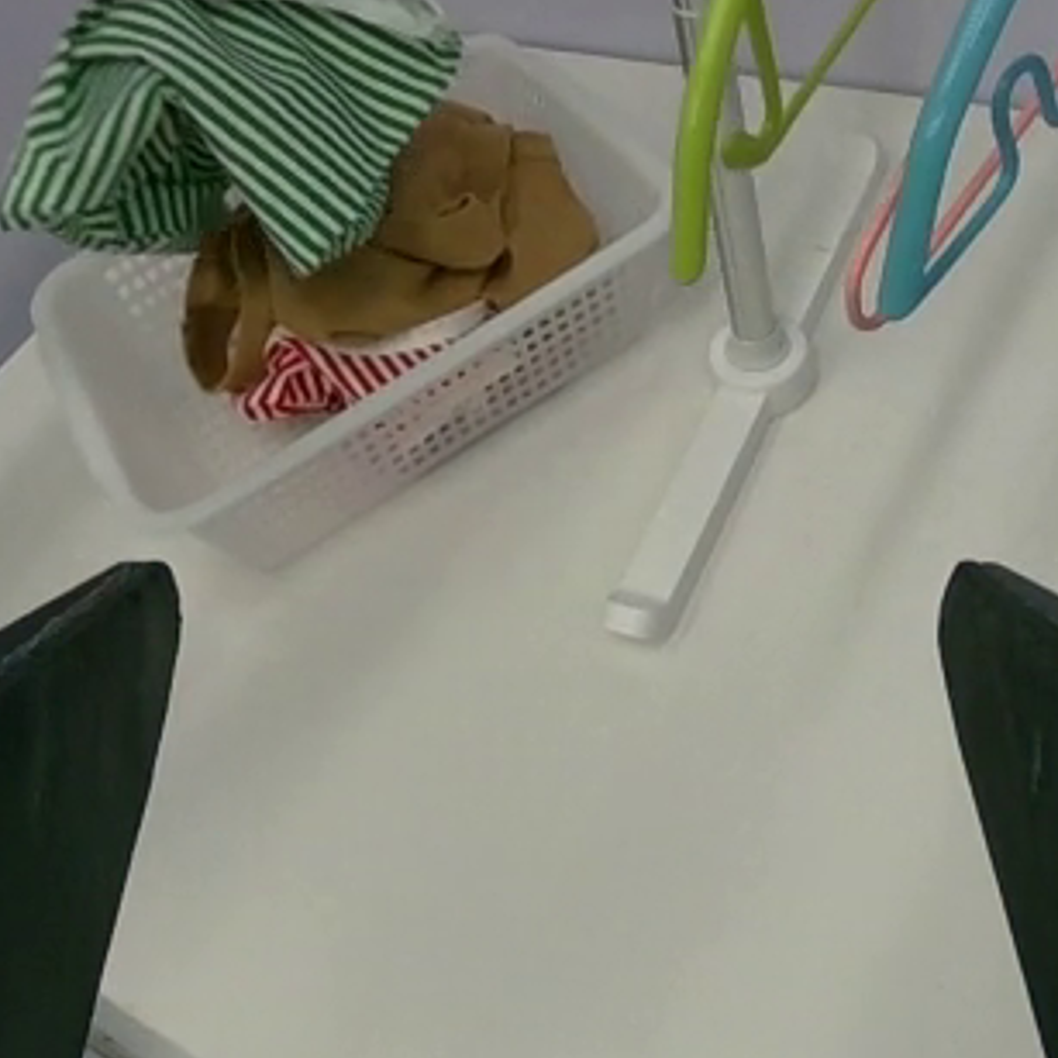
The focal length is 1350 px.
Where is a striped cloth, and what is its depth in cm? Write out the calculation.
Position in the image: (256, 67)
Opposite edges: (80, 10), (387, 168)
Apparent size = √((387 − 80)² + (168 − 10)²) = 345 px
Real size ≈ 15.9 cm
Depth = focal length × real size / apparent size = 1350 × 15.9 / 345 = 62.2 cm
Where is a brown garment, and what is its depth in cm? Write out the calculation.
Position in the image: (484, 222)
Opposite edges: (190, 366), (556, 159)
Apparent size = √((556 − 190)² + (366 − 159)²) = 420 px
Real size ≈ 25.0 cm
Depth = focal length × real size / apparent size = 1350 × 25.0 / 420 = 80.4 cm
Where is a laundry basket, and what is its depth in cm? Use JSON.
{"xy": [263, 491], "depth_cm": 68.4}
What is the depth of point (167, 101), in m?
0.63
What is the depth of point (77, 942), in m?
0.12
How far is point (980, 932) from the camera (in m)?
0.55
